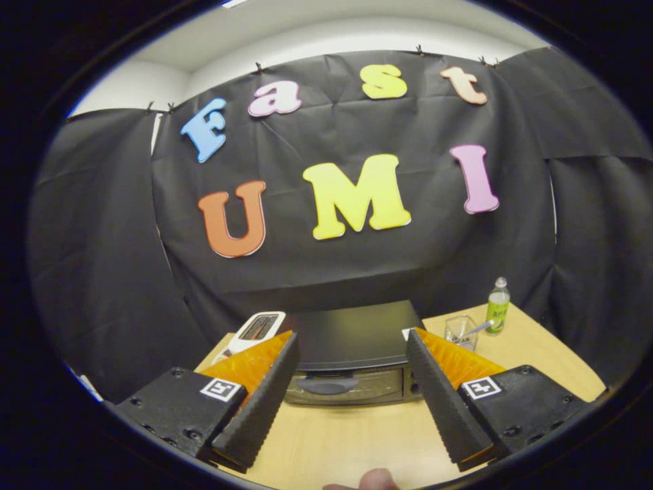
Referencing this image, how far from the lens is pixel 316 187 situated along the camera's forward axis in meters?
0.768

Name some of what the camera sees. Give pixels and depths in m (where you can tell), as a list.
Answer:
- white pop-up toaster (256, 330): 0.522 m
- black toaster oven (353, 340): 0.382 m
- dark handle (327, 385)
- wooden table (347, 435)
- clear glass (460, 331)
- small green bottle (498, 306): 0.402 m

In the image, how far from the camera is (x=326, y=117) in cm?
71.8

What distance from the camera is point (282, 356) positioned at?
10.7 cm

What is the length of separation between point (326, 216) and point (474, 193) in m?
0.550

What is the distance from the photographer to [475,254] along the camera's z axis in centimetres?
68.5

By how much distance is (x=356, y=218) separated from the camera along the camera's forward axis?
759mm

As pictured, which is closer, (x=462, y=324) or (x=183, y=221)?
(x=462, y=324)

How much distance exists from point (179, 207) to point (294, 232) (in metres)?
0.592

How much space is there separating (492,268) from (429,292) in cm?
28.7

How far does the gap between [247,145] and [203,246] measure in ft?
1.693

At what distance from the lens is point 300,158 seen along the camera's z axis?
76.2cm

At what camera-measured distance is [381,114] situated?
2.219 ft

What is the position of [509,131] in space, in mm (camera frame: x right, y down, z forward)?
(721, -550, 526)

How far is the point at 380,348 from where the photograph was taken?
13.33 inches

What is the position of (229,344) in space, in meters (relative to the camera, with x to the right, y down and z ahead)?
(-0.259, 0.286, 0.468)

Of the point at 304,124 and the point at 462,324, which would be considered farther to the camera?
the point at 304,124

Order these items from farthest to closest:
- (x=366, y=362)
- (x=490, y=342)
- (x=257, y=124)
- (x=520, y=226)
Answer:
(x=257, y=124), (x=520, y=226), (x=490, y=342), (x=366, y=362)
